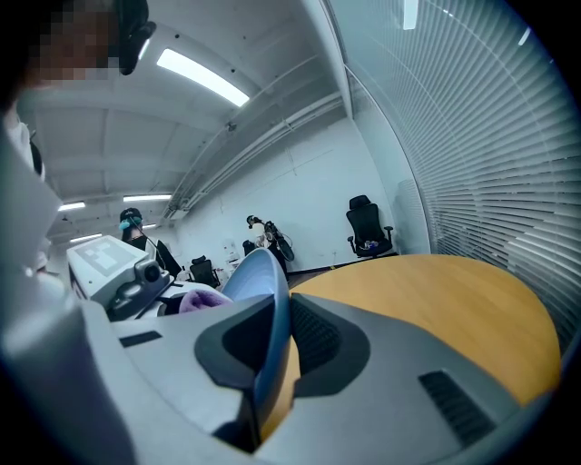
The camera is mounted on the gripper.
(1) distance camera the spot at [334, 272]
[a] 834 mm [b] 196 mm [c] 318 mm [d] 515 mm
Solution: [a]
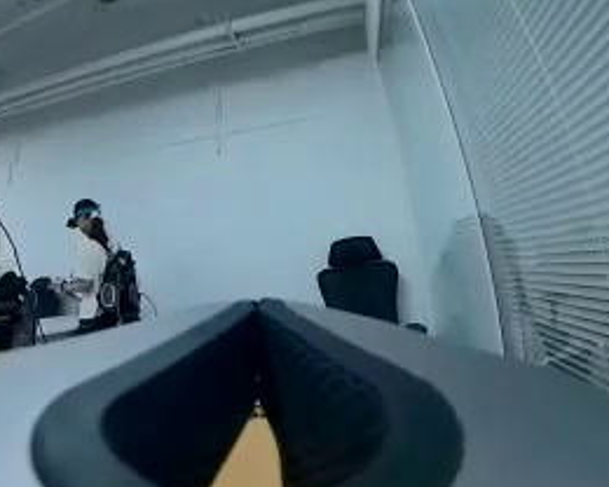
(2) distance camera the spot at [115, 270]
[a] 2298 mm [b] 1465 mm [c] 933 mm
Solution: [a]
